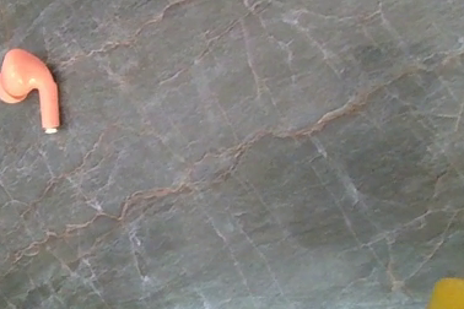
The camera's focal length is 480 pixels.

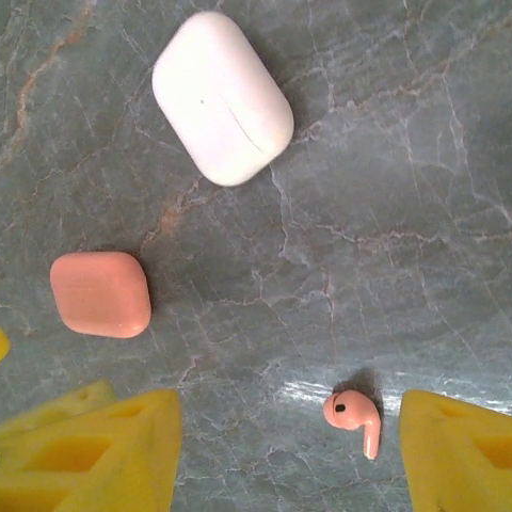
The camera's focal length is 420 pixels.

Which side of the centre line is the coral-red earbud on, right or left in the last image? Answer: right
